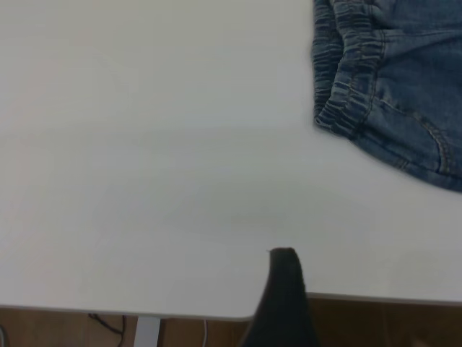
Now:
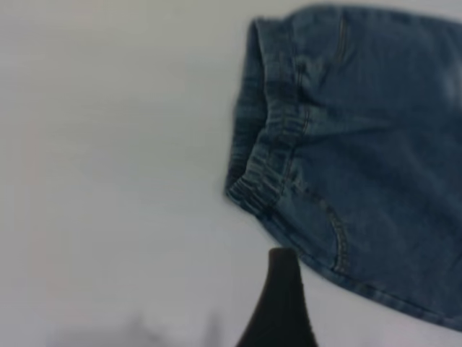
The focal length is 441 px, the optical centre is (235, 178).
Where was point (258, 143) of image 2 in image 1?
[339, 71]
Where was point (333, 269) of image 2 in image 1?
[438, 171]
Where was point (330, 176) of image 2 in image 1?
[419, 89]
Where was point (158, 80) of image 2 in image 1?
[237, 42]
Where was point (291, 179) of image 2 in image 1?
[379, 97]
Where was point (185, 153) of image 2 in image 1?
[272, 95]
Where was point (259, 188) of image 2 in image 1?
[347, 106]
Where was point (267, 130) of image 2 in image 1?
[346, 58]
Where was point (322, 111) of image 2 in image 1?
[398, 32]
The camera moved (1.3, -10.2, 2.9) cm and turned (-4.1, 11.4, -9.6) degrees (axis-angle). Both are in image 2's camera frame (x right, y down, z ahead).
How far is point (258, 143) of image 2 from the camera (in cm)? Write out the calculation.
Match in image 1: (339, 71)
Lens distortion: small
With the camera's turn undone = (339, 71) rotated by (4.1, -11.4, 9.6) degrees = (269, 52)
Disparity in y = 52 - 143 = -91 px
Pixels from centre = 52 - 178 = -126 px
Depth = (focal length * move down - pixels from centre * move ahead) / disparity = (441 * (-10.2) - (-126) * 2.9) / (-91) = (-4498.2 - (-365.4)) / (-91) = -4132.8 / (-91) = 45.4 cm
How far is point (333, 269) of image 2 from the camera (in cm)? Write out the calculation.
Match in image 1: (438, 171)
Lens distortion: small
With the camera's turn undone = (438, 171) rotated by (4.1, -11.4, 9.6) degrees = (341, 166)
Disparity in y = 166 - 269 = -103 px
Pixels from centre = 166 - 178 = -12 px
Depth = (focal length * move down - pixels from centre * move ahead) / disparity = (441 * (-10.2) - (-12) * 2.9) / (-103) = (-4498.2 - (-34.8)) / (-103) = -4463.4 / (-103) = 43.3 cm
